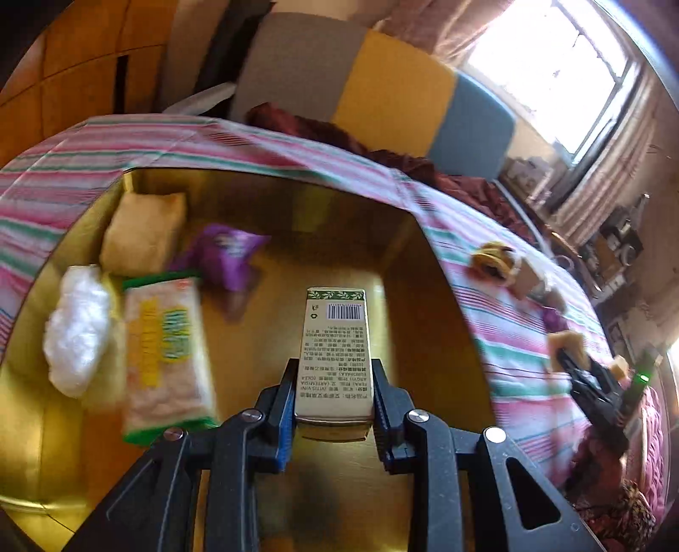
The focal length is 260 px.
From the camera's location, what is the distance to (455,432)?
7.2 cm

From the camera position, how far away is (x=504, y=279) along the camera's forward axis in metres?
0.283

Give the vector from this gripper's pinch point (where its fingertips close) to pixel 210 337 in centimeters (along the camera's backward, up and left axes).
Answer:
(-2.1, 0.9, 7.8)

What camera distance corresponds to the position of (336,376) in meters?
0.099

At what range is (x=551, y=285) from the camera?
1.189ft

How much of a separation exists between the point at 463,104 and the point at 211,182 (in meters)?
1.026

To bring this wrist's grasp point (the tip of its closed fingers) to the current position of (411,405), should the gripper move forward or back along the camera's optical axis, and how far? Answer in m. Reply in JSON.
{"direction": "back", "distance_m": 0.047}

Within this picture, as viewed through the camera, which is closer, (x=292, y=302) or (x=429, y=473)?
(x=429, y=473)

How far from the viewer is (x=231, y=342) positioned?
15.5 cm

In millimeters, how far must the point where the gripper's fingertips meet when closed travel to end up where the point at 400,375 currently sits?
73

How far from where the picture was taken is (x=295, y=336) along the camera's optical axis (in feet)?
0.569

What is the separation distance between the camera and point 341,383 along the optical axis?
97mm

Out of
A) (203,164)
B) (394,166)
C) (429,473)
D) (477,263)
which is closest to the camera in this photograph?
(429,473)

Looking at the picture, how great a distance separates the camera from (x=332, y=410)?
0.090m

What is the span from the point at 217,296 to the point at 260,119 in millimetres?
414

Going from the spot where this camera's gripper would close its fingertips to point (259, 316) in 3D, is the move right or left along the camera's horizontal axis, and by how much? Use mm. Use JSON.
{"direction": "left", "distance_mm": 50}

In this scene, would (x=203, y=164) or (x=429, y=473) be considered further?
(x=203, y=164)

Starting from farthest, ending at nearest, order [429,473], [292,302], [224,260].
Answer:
[292,302], [224,260], [429,473]

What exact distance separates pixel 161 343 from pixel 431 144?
1042mm

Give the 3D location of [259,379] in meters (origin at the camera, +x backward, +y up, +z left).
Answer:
(-0.148, -0.050, 0.045)

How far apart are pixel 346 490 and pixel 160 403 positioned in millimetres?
112

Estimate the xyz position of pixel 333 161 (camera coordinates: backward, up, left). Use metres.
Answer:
(-0.363, 0.206, 0.000)

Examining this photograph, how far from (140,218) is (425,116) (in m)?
0.979

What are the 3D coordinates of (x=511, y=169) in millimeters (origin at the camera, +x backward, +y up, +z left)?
(-1121, 736, -1031)

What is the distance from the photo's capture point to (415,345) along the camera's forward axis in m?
0.198

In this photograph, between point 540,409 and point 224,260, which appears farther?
point 540,409

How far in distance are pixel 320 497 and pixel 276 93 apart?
1.007m
